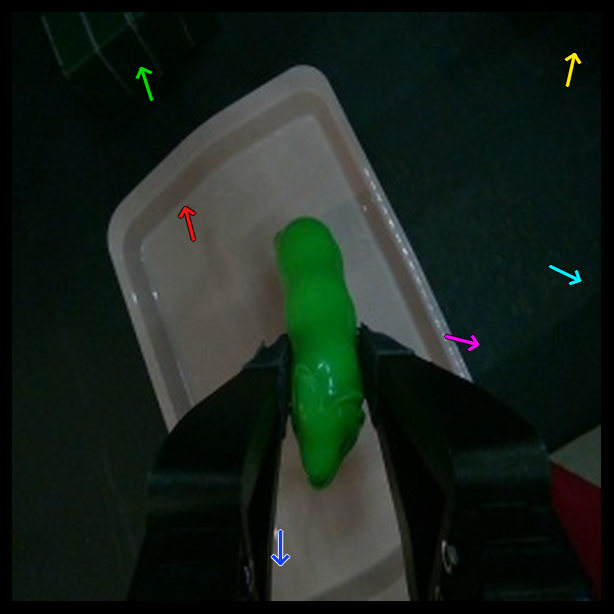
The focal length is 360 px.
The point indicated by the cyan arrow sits 18 cm from the camera.
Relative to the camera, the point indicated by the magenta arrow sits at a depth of 19 cm.
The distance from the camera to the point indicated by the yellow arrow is 20 cm.
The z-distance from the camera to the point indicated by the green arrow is 22 cm.
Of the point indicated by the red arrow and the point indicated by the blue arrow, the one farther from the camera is the point indicated by the red arrow.
